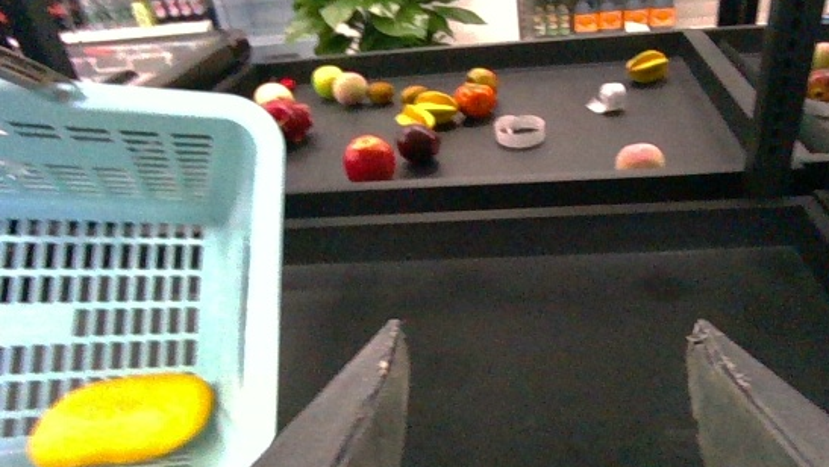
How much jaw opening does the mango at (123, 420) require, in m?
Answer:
0.064 m.
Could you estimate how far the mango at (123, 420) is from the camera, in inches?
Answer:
17.3 in.
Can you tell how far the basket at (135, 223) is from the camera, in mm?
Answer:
522 mm.
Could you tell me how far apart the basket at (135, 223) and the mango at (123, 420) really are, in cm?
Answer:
16.9 cm.
